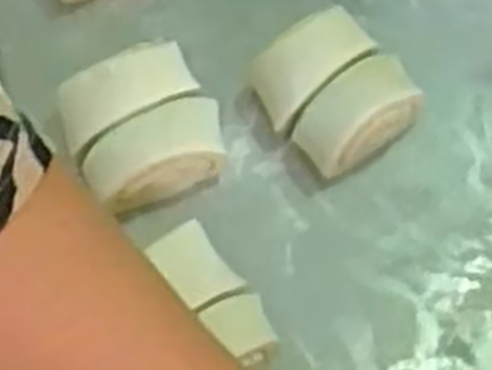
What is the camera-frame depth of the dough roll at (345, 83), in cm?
57.5
